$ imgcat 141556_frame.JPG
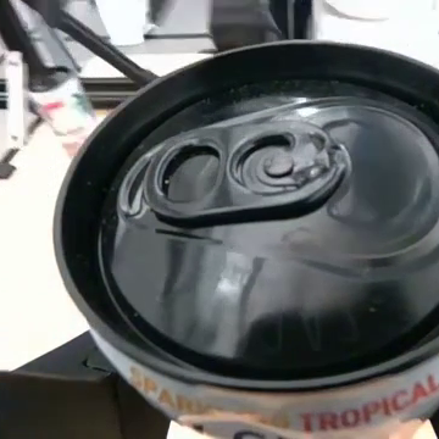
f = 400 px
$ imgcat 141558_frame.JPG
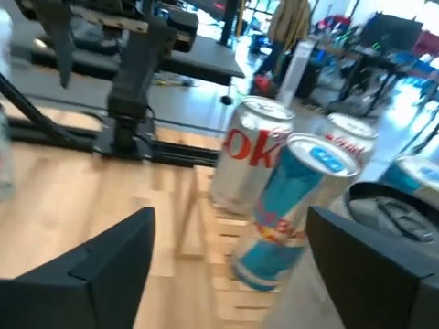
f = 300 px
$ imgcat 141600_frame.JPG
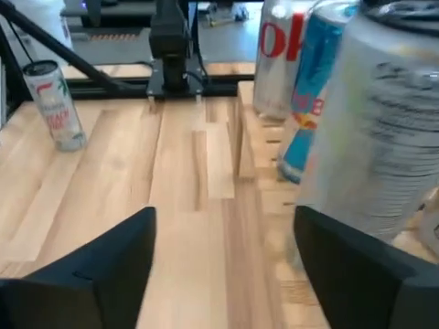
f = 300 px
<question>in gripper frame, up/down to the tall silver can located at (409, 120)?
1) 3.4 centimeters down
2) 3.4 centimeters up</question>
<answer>2) 3.4 centimeters up</answer>
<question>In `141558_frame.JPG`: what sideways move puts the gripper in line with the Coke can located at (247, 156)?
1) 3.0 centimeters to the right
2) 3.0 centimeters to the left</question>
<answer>1) 3.0 centimeters to the right</answer>
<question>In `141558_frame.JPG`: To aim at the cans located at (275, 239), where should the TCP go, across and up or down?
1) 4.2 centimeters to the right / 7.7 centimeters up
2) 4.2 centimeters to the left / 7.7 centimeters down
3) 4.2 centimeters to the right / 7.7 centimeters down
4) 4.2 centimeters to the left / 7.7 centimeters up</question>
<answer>3) 4.2 centimeters to the right / 7.7 centimeters down</answer>
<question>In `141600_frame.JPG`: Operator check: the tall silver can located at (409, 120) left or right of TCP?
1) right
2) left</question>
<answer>1) right</answer>
